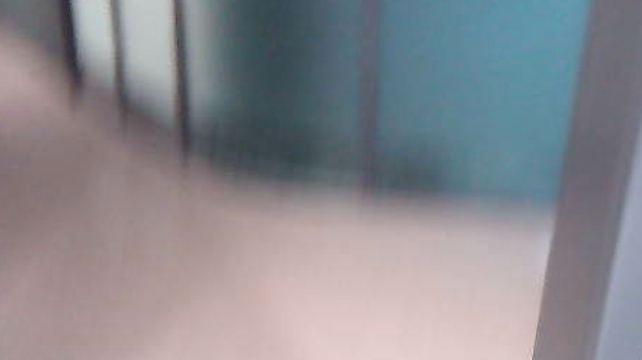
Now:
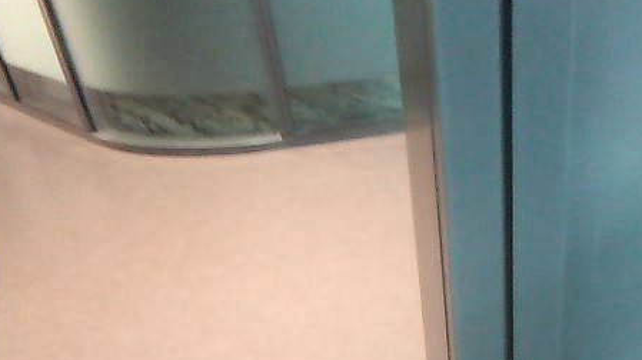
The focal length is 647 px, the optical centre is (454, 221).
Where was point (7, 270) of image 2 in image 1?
[76, 274]
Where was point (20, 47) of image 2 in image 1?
[142, 83]
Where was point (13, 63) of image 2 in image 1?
[132, 96]
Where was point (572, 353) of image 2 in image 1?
out of view
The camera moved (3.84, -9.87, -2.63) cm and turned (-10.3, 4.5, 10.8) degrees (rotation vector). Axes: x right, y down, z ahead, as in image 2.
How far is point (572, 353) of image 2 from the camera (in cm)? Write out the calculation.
Match in image 1: out of view, so can't triangulate
Estimated depth ≈ 29.1 cm
